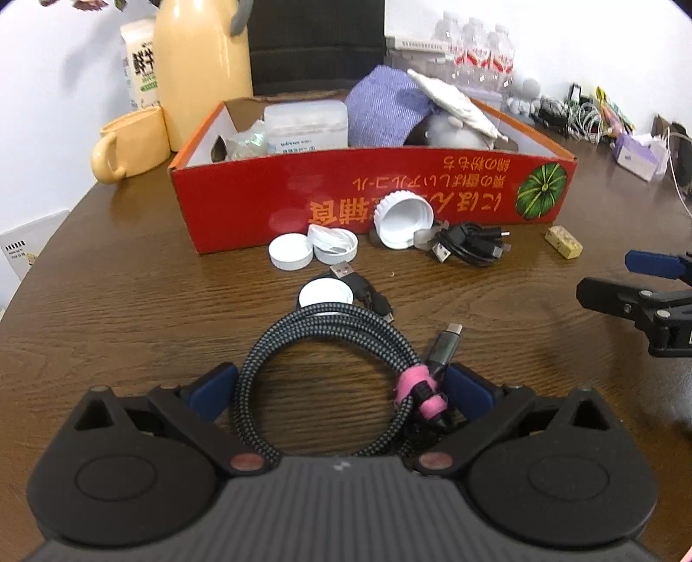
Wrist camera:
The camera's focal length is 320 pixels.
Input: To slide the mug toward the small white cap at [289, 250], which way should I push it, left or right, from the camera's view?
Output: right
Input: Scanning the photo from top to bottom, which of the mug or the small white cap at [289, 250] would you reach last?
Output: the small white cap
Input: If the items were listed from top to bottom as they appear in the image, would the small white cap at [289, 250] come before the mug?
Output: no
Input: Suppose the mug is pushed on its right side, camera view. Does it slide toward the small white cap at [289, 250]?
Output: no
